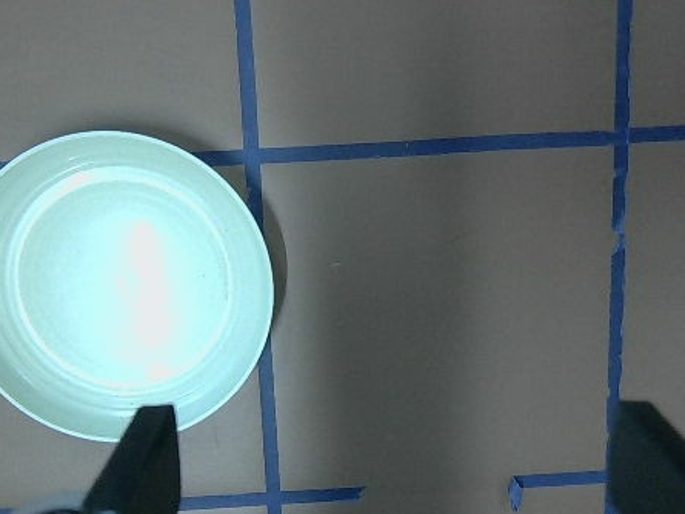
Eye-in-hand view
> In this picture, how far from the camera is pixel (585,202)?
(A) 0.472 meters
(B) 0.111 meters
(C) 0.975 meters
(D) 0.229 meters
A
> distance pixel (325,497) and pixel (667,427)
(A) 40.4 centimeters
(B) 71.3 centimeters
A
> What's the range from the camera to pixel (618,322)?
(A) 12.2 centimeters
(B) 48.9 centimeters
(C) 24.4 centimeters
B
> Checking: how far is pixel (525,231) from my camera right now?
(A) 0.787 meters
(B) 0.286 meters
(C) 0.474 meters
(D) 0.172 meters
C
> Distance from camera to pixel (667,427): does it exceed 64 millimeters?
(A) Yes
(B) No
A
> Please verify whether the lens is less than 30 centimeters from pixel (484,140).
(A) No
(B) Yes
A
